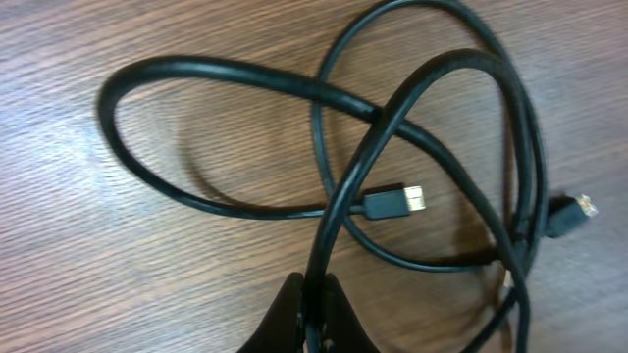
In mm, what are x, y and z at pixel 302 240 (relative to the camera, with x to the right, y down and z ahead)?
(-6, 33, 166)

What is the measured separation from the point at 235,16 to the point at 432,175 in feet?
0.410

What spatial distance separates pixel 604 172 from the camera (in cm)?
18.3

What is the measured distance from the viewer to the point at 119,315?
6.28 inches

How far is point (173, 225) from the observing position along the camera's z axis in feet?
0.511

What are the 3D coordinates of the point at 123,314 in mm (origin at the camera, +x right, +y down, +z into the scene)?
(-97, 69, 160)

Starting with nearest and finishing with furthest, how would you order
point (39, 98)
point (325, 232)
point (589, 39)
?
point (325, 232), point (39, 98), point (589, 39)

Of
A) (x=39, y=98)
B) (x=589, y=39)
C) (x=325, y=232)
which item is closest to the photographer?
(x=325, y=232)

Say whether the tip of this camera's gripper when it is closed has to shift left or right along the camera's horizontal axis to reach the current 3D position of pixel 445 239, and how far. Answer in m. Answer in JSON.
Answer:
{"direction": "right", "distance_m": 0.074}

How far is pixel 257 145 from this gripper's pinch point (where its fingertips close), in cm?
8.2

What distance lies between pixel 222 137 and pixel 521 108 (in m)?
0.140

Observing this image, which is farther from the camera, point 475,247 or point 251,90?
point 475,247

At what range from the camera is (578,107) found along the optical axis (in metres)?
0.174

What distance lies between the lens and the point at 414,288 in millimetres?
179

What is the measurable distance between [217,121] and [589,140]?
0.203 metres

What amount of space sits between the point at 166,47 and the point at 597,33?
0.721 feet

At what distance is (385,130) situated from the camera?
82 millimetres

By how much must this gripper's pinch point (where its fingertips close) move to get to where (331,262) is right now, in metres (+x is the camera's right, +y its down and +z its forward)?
(0.010, 0.011, 0.074)

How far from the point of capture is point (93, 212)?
0.492ft

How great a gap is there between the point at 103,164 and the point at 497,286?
0.725 feet

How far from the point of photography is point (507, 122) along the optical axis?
170mm

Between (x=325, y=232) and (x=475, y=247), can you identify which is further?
(x=475, y=247)

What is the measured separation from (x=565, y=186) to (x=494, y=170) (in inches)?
1.87

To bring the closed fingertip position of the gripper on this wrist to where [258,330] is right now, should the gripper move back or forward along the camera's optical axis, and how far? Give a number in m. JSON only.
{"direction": "back", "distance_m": 0.033}

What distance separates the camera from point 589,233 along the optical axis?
0.617ft

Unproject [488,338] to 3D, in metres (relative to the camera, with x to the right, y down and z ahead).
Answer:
(0.099, 0.092, 0.179)

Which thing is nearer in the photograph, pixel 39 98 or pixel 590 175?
pixel 39 98
